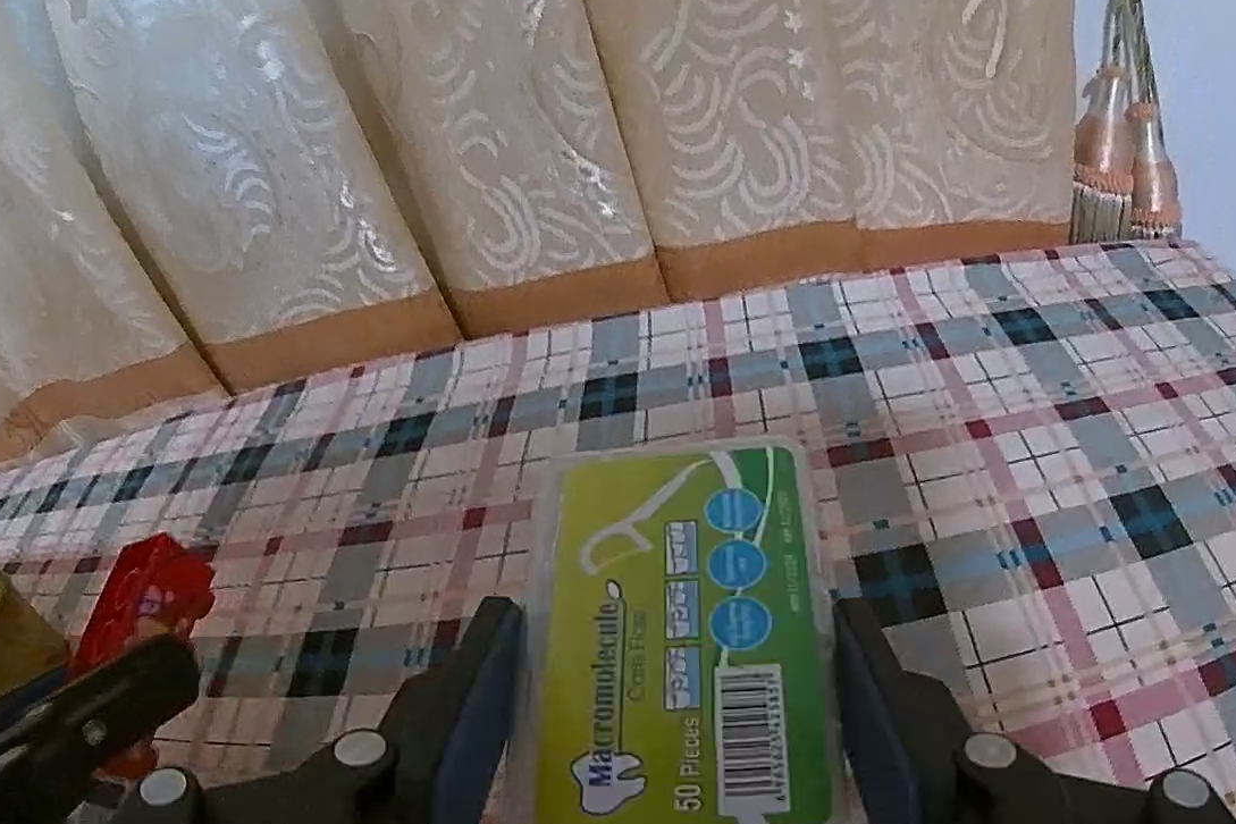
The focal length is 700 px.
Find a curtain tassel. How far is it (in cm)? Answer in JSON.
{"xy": [1100, 151], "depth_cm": 28.6}
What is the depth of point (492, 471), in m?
0.240
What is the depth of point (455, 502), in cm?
23.2
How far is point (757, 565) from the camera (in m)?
0.112
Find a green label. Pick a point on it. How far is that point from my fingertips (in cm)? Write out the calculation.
Where the fingertips would meet: at (675, 625), depth ≈ 12.9 cm
Green label: at (683, 669), depth ≈ 10.2 cm
Forward = object depth - fingertip depth = 10.2 - 12.9 = -2.7 cm
Right of the fingertips ≈ 0.1 cm
Down from the fingertips ≈ -0.1 cm
Distance = sqrt(forward^2 + right^2 + down^2) = sqrt((-2.7)^2 + 0.1^2 + (-0.1)^2) = 2.7 cm
